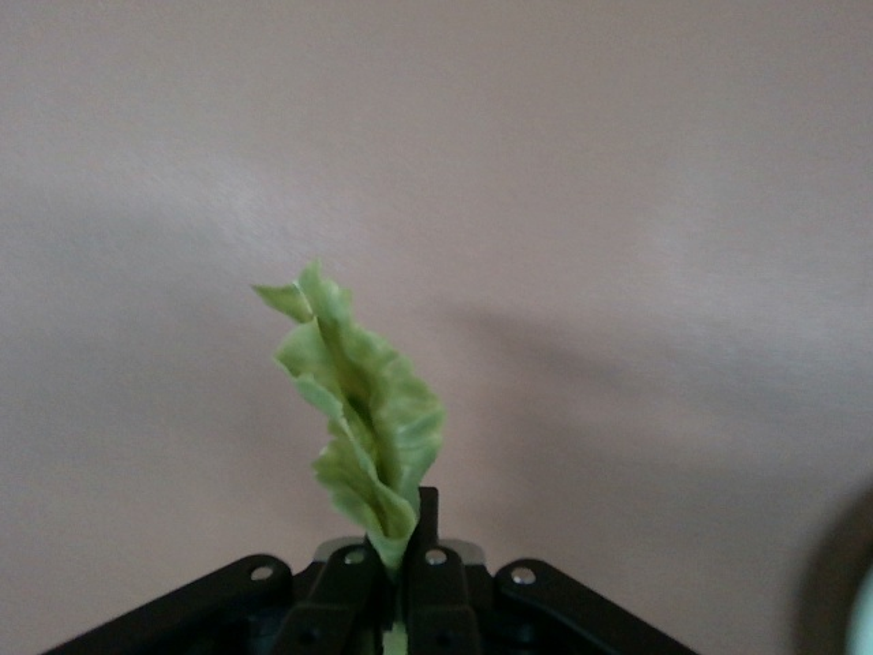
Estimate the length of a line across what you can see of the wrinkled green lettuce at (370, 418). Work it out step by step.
True size ≈ 6.8 cm
Endpoints: (323, 277), (410, 533)
Size in the image = √((410 - 323)² + (533 - 277)²) = 270 px
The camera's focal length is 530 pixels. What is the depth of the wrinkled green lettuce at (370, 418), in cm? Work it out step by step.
Distance = focal length · true size / size in the image = 530 · 6.8 / 270 = 13.3 cm
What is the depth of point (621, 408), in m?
0.271
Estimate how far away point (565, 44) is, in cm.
25.6
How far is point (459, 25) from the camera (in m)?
0.259
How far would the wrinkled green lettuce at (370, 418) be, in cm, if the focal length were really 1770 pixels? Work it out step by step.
Distance = focal length · true size / size in the image = 1770 · 6.8 / 270 = 44.6 cm
